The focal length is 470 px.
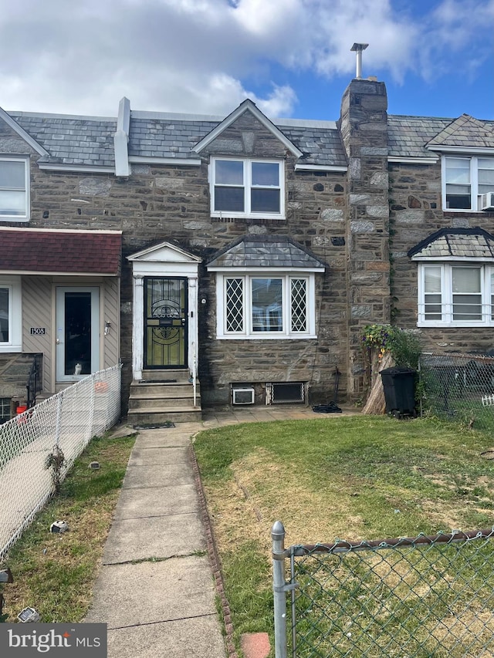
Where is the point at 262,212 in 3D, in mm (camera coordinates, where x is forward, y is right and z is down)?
(12547, 425, -3133)

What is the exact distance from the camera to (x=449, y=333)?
12859 millimetres

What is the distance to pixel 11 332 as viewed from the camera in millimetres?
11234

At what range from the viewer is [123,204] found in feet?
39.0

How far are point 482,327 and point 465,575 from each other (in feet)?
35.0

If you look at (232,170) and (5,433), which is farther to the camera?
(232,170)

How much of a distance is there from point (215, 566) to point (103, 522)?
1595 mm

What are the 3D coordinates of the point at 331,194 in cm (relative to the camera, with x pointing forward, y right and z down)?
(1271, 230, -366)

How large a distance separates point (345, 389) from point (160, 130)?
8.57 m

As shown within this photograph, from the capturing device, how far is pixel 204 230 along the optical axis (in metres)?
12.2

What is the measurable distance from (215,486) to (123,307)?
6847 mm

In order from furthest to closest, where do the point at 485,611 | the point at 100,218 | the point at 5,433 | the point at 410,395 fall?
the point at 100,218 → the point at 410,395 → the point at 5,433 → the point at 485,611

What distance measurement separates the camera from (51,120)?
12.5 metres

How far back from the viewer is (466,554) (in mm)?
3965

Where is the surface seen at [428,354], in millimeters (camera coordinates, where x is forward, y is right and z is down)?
(9883, 3848, 539)

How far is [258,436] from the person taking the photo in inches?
334

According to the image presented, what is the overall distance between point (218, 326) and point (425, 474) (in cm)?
693

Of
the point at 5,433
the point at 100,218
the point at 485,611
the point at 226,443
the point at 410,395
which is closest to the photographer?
the point at 485,611

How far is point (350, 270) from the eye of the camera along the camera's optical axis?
40.3ft

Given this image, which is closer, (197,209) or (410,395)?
(410,395)

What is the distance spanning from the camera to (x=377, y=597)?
335 centimetres

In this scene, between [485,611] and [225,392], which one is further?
[225,392]

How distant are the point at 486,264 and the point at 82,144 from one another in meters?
11.4
